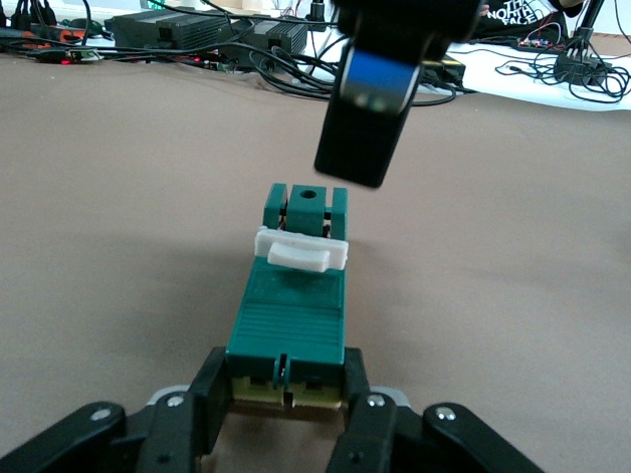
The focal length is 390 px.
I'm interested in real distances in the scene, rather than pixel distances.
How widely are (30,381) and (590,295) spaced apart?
28.3 cm

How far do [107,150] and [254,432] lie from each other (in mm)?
294

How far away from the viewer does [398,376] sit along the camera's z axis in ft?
0.56

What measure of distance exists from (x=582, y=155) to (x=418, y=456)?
420mm

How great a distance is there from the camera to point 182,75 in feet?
1.85

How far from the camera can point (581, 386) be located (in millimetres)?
170

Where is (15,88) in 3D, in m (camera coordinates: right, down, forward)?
(-0.359, -0.177, 0.466)

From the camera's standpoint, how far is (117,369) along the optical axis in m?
0.16

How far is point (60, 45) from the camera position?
2.008ft

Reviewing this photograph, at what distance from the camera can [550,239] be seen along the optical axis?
268mm

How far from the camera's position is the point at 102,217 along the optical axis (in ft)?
0.84

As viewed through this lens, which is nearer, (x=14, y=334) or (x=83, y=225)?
(x=14, y=334)

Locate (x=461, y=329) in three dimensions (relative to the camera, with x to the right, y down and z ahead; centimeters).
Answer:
(7.3, 4.7, 19.3)

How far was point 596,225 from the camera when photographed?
28.7 cm

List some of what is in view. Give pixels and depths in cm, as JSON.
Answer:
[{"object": "switch", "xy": [292, 321], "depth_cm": 15.2}, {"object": "white lever", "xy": [300, 252], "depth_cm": 15.6}]

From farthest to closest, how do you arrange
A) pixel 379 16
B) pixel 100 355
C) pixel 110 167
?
pixel 110 167 → pixel 100 355 → pixel 379 16

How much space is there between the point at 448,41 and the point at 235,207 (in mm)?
186

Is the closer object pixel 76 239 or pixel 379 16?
pixel 379 16
